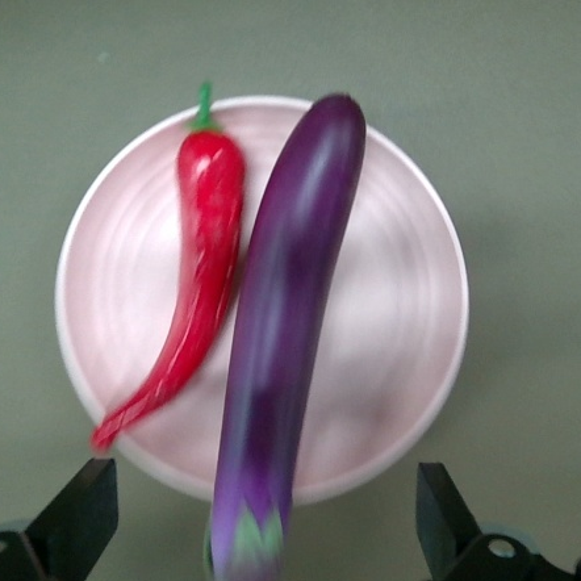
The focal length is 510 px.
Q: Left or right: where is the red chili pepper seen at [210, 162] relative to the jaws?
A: Confirmed: left.
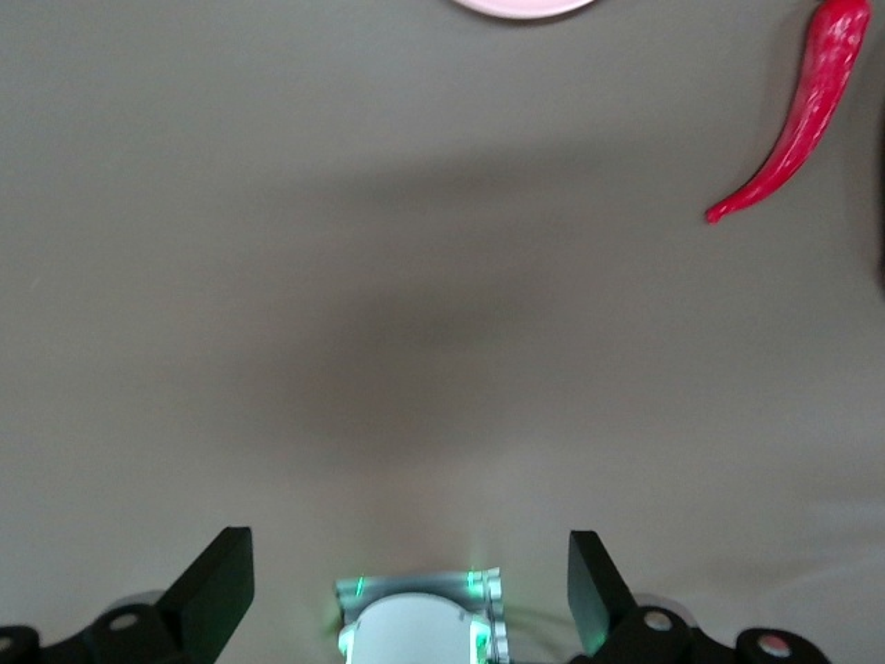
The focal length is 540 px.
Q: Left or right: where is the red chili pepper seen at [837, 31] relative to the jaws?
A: Confirmed: right.
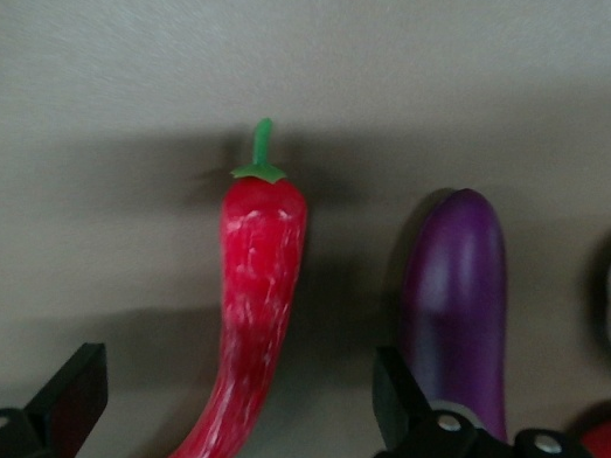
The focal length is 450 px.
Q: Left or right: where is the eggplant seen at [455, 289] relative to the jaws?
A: Confirmed: right.
